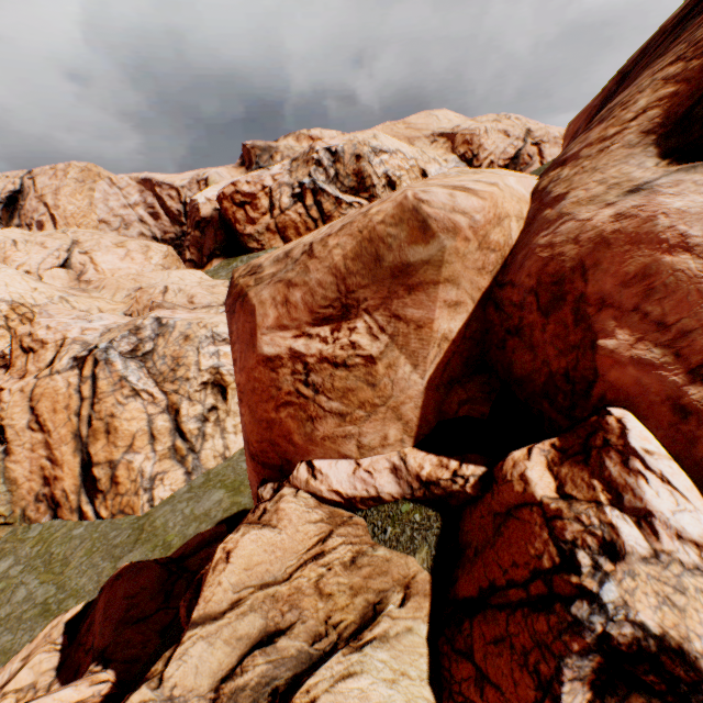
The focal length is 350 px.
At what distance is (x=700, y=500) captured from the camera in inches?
81.4

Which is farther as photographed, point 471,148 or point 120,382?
point 471,148

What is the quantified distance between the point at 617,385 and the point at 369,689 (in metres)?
2.61

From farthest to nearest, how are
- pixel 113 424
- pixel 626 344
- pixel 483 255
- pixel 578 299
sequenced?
pixel 113 424 → pixel 483 255 → pixel 578 299 → pixel 626 344

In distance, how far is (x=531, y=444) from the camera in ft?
9.25

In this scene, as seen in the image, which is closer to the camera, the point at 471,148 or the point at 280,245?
the point at 280,245

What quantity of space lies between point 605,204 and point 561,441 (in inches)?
73.6

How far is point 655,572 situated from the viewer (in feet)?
6.07

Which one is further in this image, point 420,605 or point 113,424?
point 113,424

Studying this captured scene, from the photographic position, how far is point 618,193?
277 cm

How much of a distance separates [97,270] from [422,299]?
177 feet

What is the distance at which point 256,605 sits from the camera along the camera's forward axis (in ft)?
9.41

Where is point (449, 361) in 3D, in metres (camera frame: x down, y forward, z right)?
(0.11, 3.56, 1.00)

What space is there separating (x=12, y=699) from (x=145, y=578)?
11.9 feet

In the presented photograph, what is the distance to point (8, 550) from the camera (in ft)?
50.0

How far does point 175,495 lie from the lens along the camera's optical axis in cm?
1574

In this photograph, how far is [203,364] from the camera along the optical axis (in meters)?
17.6

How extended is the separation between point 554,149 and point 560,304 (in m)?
78.7

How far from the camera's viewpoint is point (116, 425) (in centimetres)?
1616

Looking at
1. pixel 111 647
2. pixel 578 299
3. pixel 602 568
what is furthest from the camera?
pixel 111 647

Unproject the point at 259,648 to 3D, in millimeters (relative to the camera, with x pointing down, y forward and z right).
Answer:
(2245, 2656, -693)

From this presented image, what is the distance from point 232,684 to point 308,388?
2341 mm

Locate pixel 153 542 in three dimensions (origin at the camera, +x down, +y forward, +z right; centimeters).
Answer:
(725, 1338, -754)
